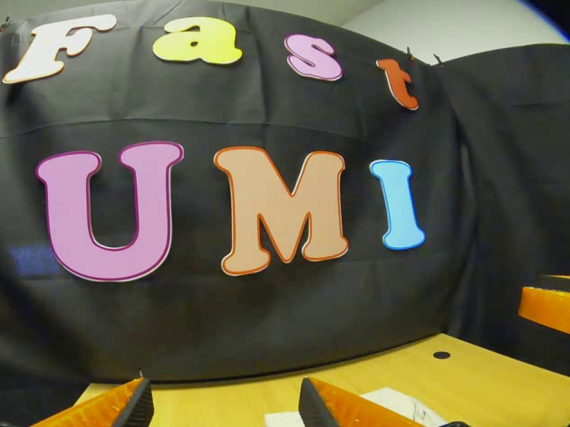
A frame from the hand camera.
The z-distance from the camera to the point at (283,143) is 66.2 centimetres.
The estimated depth of the point at (85,168) from the camera is 47.7 centimetres.
The z-distance from the camera to the point at (266,95) is 66.7 centimetres.
